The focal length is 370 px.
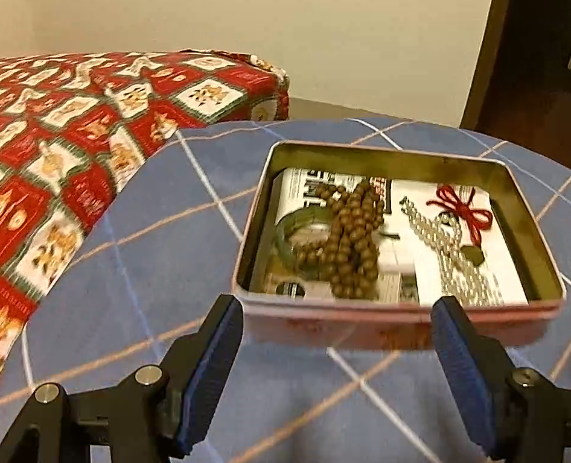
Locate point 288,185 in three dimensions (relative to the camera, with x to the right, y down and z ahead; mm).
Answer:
(2, -38, 309)

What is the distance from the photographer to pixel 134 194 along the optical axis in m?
0.302

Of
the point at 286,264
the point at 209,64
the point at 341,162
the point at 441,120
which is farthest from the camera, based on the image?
the point at 441,120

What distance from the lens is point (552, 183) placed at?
307 mm

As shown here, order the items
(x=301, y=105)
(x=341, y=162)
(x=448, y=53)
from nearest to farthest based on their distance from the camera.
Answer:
(x=341, y=162), (x=448, y=53), (x=301, y=105)

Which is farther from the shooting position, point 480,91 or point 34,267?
point 480,91

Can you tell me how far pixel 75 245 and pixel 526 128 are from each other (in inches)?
80.76

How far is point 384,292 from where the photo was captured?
24.3cm

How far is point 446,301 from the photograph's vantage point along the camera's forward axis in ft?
0.348

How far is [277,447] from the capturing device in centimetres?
17.4

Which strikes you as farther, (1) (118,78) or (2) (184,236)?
(1) (118,78)

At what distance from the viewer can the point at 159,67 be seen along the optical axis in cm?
53.6

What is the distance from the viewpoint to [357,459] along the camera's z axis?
16.7 cm

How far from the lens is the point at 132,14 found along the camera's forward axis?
139.5 cm

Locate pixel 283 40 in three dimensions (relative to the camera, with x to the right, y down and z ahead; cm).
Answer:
(-2.5, -74.5, 132.5)

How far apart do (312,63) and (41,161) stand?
1.231 m

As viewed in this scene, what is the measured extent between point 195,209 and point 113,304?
10.2 cm

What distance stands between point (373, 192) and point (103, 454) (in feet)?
0.806

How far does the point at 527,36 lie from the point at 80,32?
3.036 meters

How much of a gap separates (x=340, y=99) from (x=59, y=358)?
1.436 metres

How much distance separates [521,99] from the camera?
1904 millimetres

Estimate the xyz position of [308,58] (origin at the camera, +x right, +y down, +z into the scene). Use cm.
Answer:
(7.6, -67.7, 134.9)

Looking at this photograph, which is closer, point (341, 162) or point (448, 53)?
point (341, 162)
